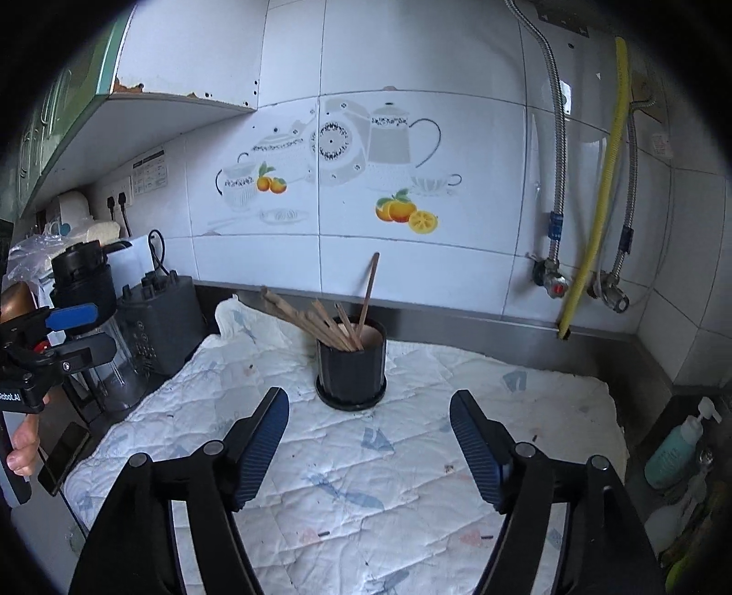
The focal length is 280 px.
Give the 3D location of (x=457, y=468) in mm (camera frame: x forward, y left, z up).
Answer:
(314, -118, -198)

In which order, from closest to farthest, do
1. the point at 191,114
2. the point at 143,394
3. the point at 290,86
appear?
the point at 191,114
the point at 290,86
the point at 143,394

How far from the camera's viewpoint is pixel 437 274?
45.5 centimetres

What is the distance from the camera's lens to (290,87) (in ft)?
1.16

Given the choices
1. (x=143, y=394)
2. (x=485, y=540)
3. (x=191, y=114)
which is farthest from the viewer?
(x=143, y=394)

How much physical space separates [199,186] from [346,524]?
2.134 feet

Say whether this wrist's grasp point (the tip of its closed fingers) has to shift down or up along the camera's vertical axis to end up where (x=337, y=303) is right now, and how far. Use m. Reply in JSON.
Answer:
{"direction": "up", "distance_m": 0.060}

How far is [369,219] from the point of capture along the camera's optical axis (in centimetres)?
43.9

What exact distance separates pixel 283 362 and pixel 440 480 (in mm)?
345

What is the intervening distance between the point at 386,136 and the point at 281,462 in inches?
19.31

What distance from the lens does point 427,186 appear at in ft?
1.29

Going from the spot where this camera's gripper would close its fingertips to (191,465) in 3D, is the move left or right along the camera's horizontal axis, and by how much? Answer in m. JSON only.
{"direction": "left", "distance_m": 0.053}

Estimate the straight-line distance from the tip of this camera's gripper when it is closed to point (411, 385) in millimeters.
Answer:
351

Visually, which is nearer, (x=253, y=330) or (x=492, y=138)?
(x=492, y=138)

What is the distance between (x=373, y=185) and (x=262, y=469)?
42.3 centimetres

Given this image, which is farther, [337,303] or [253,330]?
[253,330]

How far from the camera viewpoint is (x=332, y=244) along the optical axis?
475 mm

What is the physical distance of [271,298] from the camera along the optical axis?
31.7 centimetres

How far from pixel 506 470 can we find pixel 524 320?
0.44 meters

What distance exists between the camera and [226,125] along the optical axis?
15.92 inches

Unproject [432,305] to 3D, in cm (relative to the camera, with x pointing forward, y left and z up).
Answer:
(48.0, -11.3, 2.0)

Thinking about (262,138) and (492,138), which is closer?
(492,138)

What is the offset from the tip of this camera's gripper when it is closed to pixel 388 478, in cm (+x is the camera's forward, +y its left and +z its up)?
(17.6, -2.5, -16.4)

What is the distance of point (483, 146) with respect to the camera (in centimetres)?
34.1

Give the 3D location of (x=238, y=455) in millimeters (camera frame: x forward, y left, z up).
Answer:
(70, 38, -41)

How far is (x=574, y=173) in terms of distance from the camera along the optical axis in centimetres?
31.0

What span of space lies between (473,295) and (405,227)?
0.16 metres
